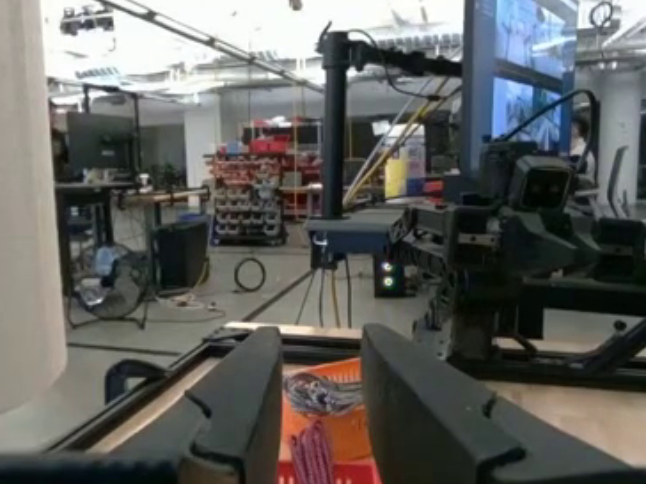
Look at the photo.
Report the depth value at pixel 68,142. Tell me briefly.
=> The camera sees pixel 68,142 at a depth of 11.5 ft.
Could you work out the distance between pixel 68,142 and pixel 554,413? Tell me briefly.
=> Straight-line distance, pixel 68,142 to pixel 554,413: 11.8 ft.
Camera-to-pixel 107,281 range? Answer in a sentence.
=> As far as I can tell, pixel 107,281 is 11.4 ft from the camera.
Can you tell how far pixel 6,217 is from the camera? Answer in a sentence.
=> The estimated depth of pixel 6,217 from the camera is 0.8 ft.
